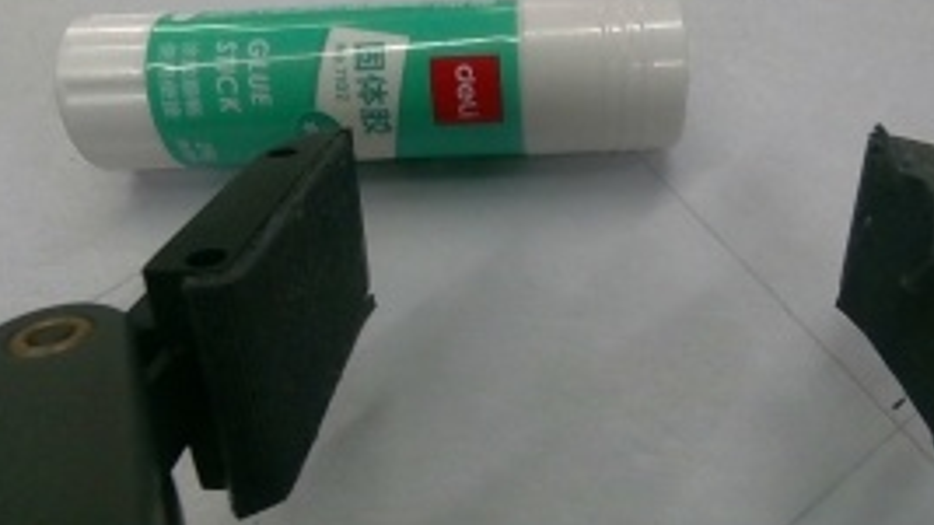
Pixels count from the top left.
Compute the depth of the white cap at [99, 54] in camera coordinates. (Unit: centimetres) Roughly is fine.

12 centimetres

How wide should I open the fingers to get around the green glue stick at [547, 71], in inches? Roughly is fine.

1 inch

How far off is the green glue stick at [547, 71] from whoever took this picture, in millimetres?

118 millimetres

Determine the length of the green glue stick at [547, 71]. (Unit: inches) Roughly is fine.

4 inches

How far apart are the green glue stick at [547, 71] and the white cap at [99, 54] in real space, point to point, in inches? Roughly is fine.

3 inches

